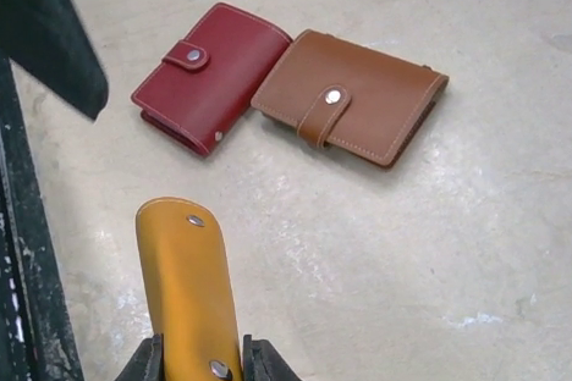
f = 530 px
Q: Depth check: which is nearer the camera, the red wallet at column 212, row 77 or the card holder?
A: The card holder
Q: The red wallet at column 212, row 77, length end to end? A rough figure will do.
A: 11 cm
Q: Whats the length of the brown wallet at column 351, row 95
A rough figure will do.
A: 11 cm
